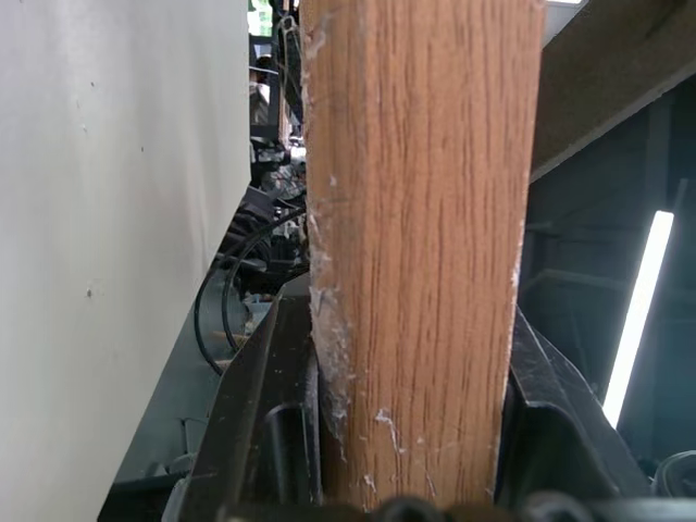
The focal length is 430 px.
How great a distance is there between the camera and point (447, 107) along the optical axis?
52mm

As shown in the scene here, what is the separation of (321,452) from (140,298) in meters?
0.201

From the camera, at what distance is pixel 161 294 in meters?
0.263

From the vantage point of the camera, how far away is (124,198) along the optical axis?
8.18 inches

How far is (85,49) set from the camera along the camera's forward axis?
6.50 inches

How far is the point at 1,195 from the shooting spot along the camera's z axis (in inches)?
5.01

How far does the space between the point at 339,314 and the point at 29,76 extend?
0.474ft

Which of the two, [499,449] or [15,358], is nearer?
[499,449]

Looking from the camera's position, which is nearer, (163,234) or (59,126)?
(59,126)

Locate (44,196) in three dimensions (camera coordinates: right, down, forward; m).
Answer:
(-0.106, -0.023, 0.148)

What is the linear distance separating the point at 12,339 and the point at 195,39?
0.247 m

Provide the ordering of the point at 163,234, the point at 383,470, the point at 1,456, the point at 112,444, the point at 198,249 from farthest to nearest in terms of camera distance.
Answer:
the point at 198,249, the point at 163,234, the point at 112,444, the point at 1,456, the point at 383,470

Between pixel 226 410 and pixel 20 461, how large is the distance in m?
0.134

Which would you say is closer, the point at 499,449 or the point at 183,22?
the point at 499,449

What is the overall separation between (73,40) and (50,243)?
0.248ft

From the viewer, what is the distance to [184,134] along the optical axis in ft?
0.948

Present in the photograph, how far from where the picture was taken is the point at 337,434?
0.060m

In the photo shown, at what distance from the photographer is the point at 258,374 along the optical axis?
0.062 metres

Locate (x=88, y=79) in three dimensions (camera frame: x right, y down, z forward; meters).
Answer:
(-0.104, -0.073, 0.169)

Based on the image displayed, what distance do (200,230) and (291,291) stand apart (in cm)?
28.9

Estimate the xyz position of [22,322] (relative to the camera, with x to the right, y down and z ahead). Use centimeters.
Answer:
(-10.8, 2.0, 14.0)

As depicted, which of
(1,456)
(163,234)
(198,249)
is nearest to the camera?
(1,456)

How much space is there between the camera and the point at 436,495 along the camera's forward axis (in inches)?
2.37
